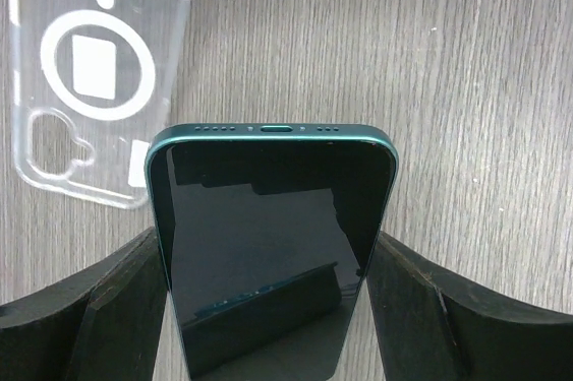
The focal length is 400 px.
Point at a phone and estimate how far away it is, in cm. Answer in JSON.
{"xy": [269, 210], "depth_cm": 11.7}
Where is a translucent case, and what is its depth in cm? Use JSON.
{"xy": [97, 35], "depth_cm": 24.4}
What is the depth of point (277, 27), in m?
0.21
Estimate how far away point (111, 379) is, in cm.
9.1
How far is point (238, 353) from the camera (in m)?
0.16
